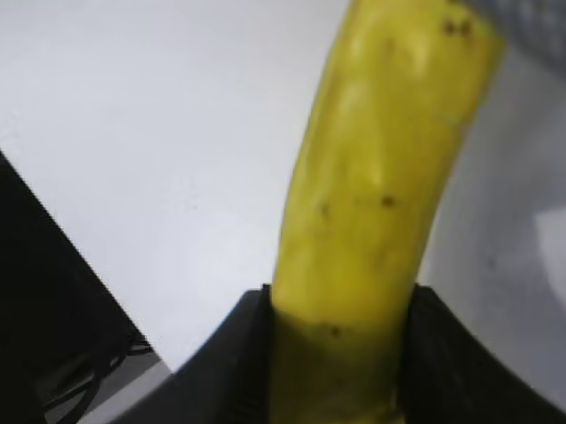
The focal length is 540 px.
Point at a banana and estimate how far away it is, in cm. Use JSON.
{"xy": [411, 60], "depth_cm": 9.0}
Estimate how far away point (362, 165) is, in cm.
9.4
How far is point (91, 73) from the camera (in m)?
0.183
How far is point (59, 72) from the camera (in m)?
0.186
